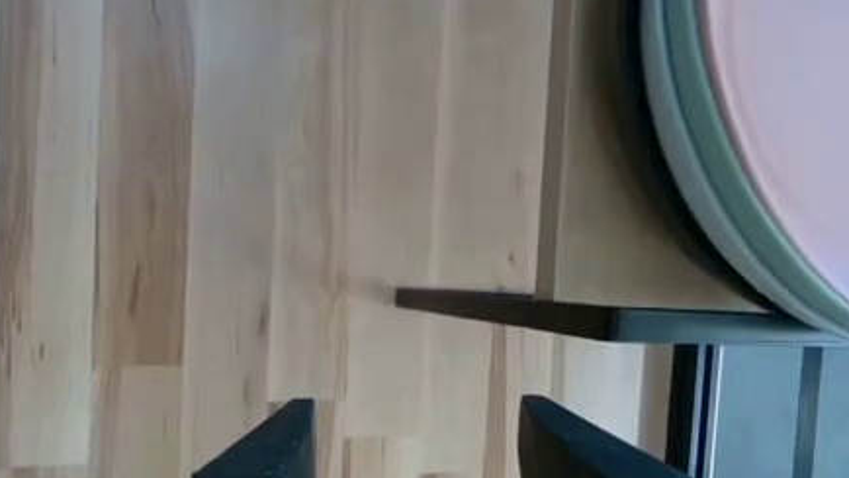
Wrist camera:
The end effector points straight at the pink plate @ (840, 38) after shifting 5.8 inches right and 2.7 inches up.
Moving straight along its axis, the tool tip reaches the level of the pink plate after 5.2 inches.
